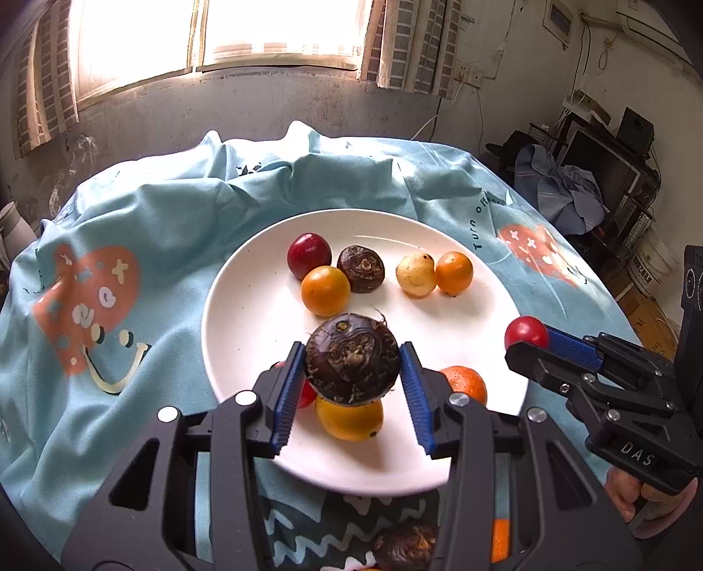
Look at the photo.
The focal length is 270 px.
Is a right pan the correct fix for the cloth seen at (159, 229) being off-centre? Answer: no
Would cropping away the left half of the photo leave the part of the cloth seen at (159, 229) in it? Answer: no
